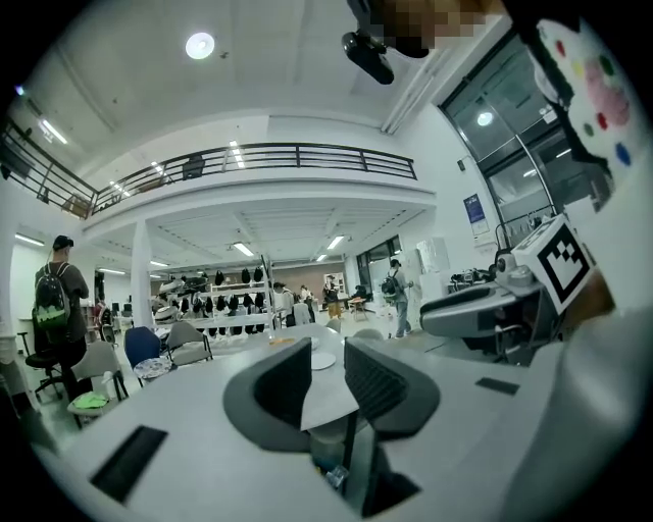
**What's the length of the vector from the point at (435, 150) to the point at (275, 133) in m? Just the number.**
3.18

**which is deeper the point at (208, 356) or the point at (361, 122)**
point at (361, 122)

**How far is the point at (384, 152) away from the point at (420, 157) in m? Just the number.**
0.86

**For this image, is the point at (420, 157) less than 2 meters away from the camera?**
No.

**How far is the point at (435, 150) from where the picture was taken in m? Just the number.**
2.31

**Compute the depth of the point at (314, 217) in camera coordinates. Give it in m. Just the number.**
3.32

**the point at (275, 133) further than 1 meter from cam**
Yes.

